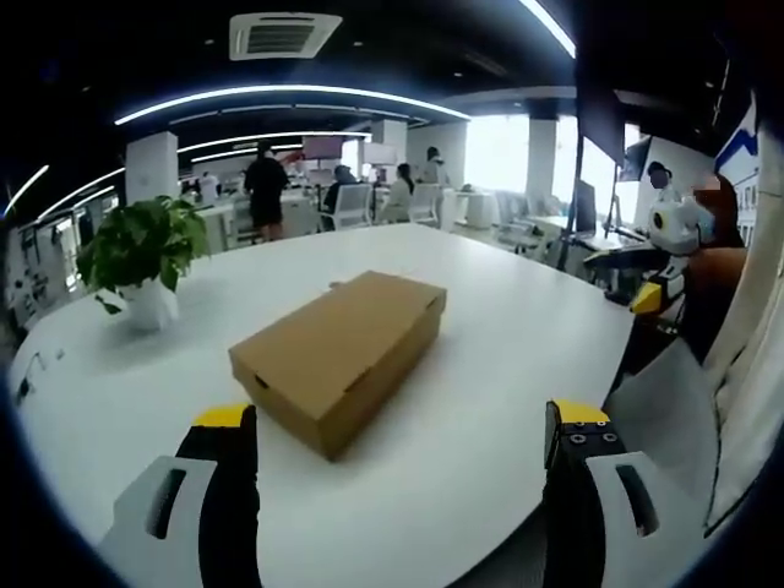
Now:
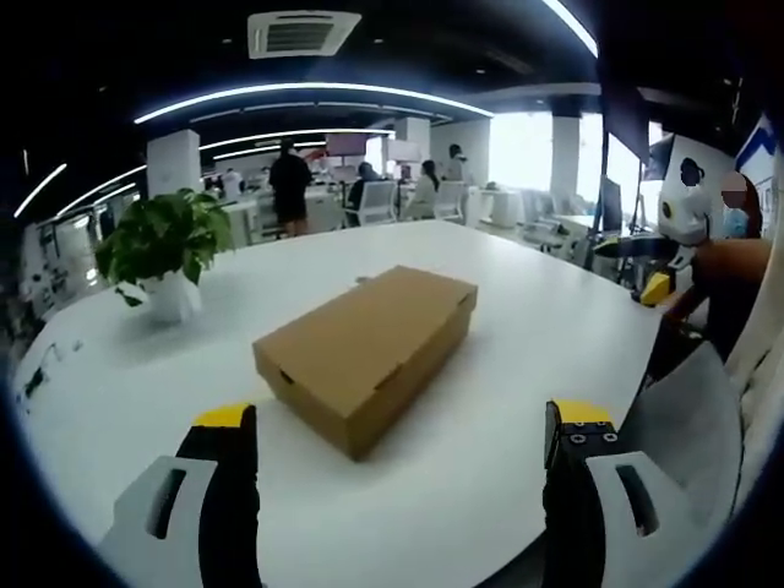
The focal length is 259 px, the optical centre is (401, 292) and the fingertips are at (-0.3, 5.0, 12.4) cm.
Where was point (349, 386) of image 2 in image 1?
[321, 389]
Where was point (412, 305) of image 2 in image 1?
[381, 310]
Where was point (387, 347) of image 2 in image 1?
[357, 350]
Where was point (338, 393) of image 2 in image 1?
[311, 396]
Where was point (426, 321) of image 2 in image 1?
[394, 325]
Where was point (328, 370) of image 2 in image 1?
[301, 374]
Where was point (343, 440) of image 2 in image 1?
[316, 441]
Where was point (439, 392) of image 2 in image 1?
[409, 394]
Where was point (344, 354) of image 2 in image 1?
[316, 359]
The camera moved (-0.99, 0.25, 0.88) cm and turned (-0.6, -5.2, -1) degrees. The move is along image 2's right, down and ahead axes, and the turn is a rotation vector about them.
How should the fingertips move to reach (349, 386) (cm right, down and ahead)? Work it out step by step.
In image 1: (321, 389)
Lens distortion: small
Corrected for the turn = (321, 389) rotated by (0.6, 5.2, 1) degrees = (345, 383)
Shift in x = 345 - 349 = -4 px, too small to triangulate
Estimated depth ≈ 21.5 cm
Right of the camera ≈ -4.6 cm
Down from the camera ≈ 8.3 cm
From the fingertips = (right, down, depth) - fingertips = (-4.6, 8.3, 21.5) - (-0.3, 5.0, 12.4) = (-4.3, 3.3, 9.1) cm
Is that point where the fingertips would close? no
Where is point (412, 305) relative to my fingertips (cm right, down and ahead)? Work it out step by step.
In image 1: (381, 310)
Lens distortion: small
Corrected for the turn = (381, 310) rotated by (0.6, 5.2, 1) degrees = (404, 307)
Shift in x = 404 - 412 = -8 px, too small to triangulate
Estimated depth ≈ 34.5 cm
Right of the camera = (x - centre x) * depth / focal length = (412 - 401) * 34.5 / 259 = 1.5 cm
Down from the camera = (y - centre y) * depth / focal length = (305 - 292) * 34.5 / 259 = 1.7 cm
From the fingertips = (right, down, depth) - fingertips = (1.5, 1.7, 34.5) - (-0.3, 5.0, 12.4) = (1.8, -3.3, 22.1) cm
Is that point where the fingertips would close? no
